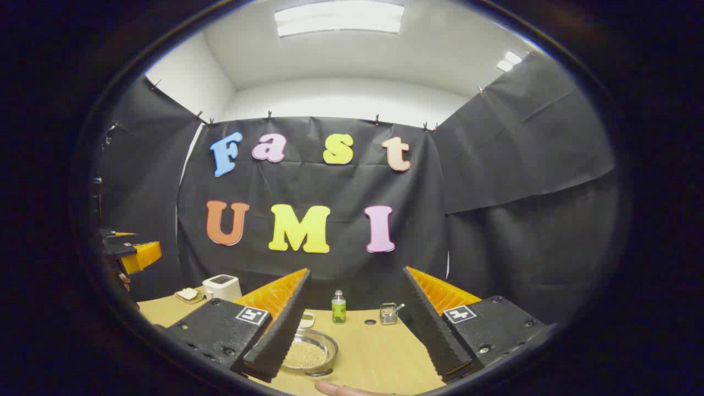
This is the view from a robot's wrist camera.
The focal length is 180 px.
Looking at this photo, what's the depth of the surface at (335, 176)?
107.2 cm.
Estimate the distance between the camera and the surface at (214, 233).
78.6 cm.
What depth would a depth sensor at the camera report for the surface at (213, 180)?
85.8 cm.
How far off is the surface at (369, 154) from whoever took this picture?
114.4 cm.
How far back is the surface at (277, 96) relative to the surface at (480, 104), as seen by the camera?
79.7 cm.
how far away is the surface at (473, 230) from the camera in this shot
76.4 cm.
